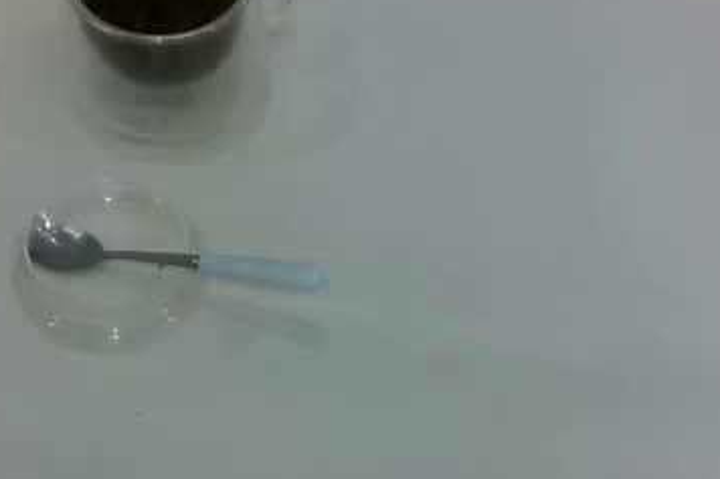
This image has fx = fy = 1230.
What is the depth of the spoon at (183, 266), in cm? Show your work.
True span ~ 13.0 cm
Edge pixels: (29, 238), (309, 290)
Span in pixels = sqrt((309 - 29)**2 + (290 - 238)**2) = 285 px
Distance = focal length * true span / span in pixels = 1230 * 13.0 / 285 = 56.1 cm
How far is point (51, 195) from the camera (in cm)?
58.4
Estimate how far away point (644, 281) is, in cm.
56.7
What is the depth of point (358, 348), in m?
0.54
